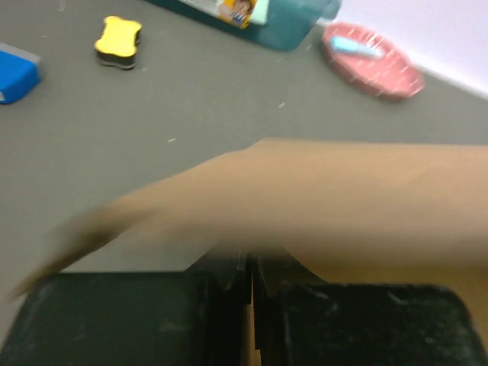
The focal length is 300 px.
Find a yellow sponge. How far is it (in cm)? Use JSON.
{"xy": [116, 47], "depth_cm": 31.0}
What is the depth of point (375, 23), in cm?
59.8
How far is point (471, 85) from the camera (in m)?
0.662
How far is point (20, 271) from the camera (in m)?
0.186
